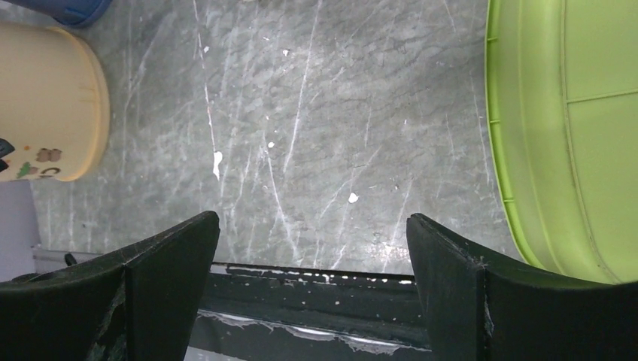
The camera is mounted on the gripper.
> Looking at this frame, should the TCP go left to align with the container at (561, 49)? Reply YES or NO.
NO
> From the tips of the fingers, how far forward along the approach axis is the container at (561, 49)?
6.9 cm
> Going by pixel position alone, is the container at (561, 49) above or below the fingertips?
above
